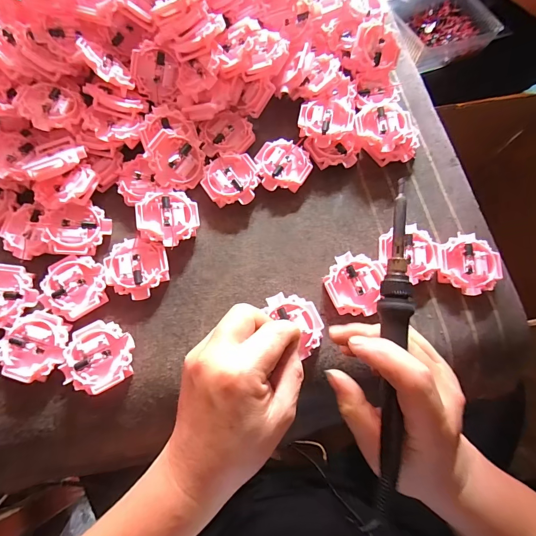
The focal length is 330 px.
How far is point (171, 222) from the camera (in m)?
0.289
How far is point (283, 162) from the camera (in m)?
0.316
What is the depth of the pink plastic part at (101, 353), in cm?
26.6
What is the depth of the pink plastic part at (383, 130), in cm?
32.9
